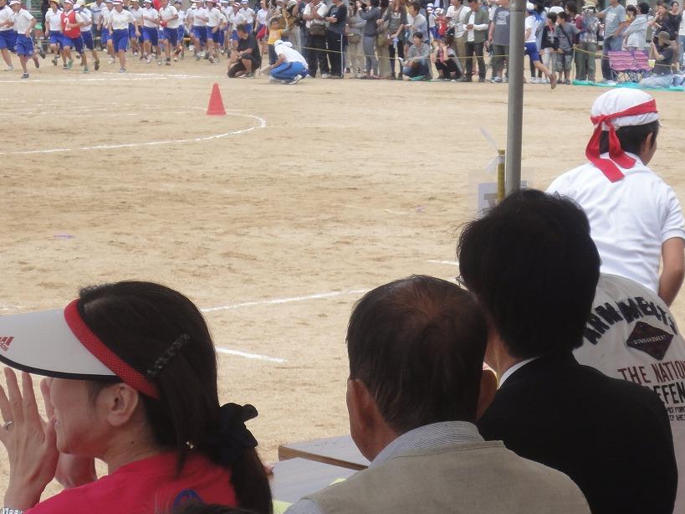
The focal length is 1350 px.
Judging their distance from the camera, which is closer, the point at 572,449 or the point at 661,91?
the point at 572,449

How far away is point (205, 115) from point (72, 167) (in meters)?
6.18

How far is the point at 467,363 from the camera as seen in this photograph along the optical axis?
2.34 metres

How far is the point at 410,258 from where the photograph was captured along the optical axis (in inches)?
400

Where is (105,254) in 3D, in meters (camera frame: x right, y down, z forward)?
(-1.78, -0.02, 10.23)

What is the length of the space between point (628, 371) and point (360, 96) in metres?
21.8

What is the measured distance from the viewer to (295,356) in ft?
25.0

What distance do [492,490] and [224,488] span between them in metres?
0.66

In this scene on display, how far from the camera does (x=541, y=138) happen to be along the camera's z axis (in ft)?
57.8

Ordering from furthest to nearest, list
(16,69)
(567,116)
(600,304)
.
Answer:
(16,69) > (567,116) > (600,304)

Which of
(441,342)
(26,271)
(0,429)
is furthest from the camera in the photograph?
(26,271)

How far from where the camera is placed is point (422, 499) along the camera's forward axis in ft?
6.73

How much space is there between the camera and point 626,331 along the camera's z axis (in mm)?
3332

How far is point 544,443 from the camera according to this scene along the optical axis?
2632mm

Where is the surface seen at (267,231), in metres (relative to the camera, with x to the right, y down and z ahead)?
(-0.63, -0.21, 11.30)

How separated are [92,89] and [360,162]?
12106 mm

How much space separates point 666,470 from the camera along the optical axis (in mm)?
2702

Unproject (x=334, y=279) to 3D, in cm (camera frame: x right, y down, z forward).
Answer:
(-6, 16, 955)

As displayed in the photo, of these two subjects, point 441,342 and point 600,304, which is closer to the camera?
point 441,342

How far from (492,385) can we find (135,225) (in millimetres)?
8834

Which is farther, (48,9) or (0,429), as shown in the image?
(48,9)

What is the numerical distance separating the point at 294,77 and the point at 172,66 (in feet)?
25.0

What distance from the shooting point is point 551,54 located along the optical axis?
28172 millimetres
